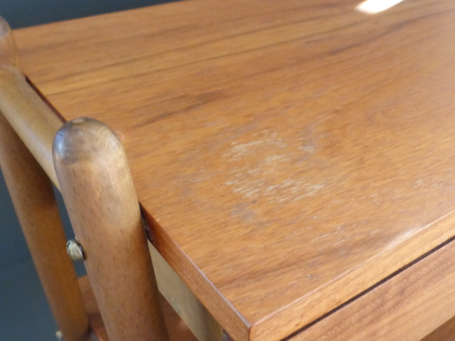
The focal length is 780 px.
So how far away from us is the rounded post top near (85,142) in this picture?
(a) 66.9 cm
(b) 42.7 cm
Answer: (b) 42.7 cm
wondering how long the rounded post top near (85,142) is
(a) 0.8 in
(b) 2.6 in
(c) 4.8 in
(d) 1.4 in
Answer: (d) 1.4 in
